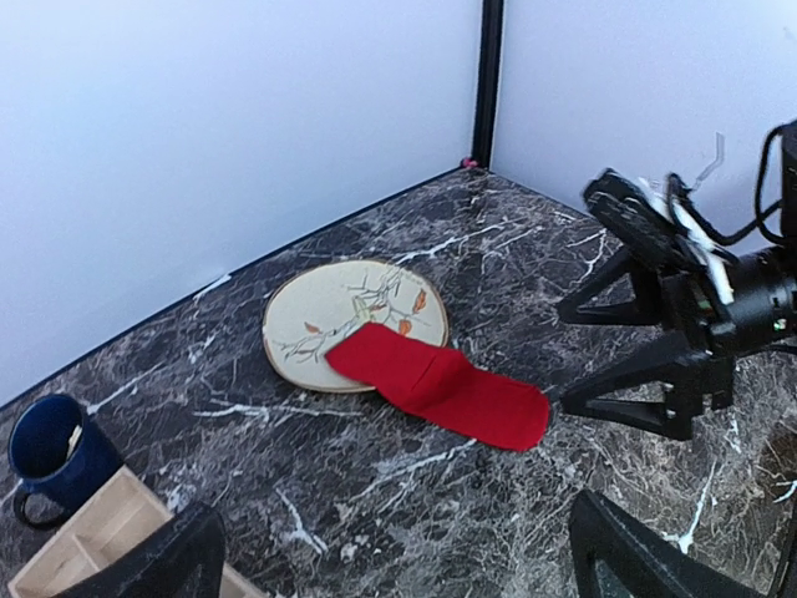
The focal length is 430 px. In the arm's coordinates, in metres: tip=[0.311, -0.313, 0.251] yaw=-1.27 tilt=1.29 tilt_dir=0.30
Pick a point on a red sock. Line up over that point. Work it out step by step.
Red sock: pixel (430, 380)
Where the gripper would land: below the image
Gap right in the image ~ 0.034 m
Gap up in the image ~ 0.211 m
Image right, in the arm's axes = (cos(yaw), sin(yaw)) = (cos(-1.27), sin(-1.27)) = (0.296, -0.955)
Image up, in the arm's axes = (-sin(yaw), cos(yaw)) = (0.955, 0.296)
Move = gap right * image right + gap up * image up = 0.034 * (0.296, -0.955) + 0.211 * (0.955, 0.296) = (0.212, 0.030) m
New position = tip + move = (0.311, -0.313) + (0.212, 0.030) = (0.523, -0.283) m
Distance to move = sqrt(0.212**2 + 0.030**2) = 0.214 m
Lined up to begin with (within 0.02 m)? 0.214 >= 0.02, so no
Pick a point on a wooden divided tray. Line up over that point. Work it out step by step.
Wooden divided tray: pixel (122, 513)
Where the gripper would land: below the image
Gap right in the image ~ -0.235 m
Gap up in the image ~ 0.068 m
Image right, in the arm's axes = (cos(yaw), sin(yaw)) = (cos(-1.27), sin(-1.27)) = (0.296, -0.955)
Image up, in the arm's axes = (-sin(yaw), cos(yaw)) = (0.955, 0.296)
Move = gap right * image right + gap up * image up = -0.235 * (0.296, -0.955) + 0.068 * (0.955, 0.296) = (-0.005, 0.245) m
New position = tip + move = (0.311, -0.313) + (-0.005, 0.245) = (0.306, -0.068) m
Distance to move = sqrt((-0.005)**2 + 0.245**2) = 0.245 m
Lined up to begin with (within 0.02 m)? 0.245 >= 0.02, so no
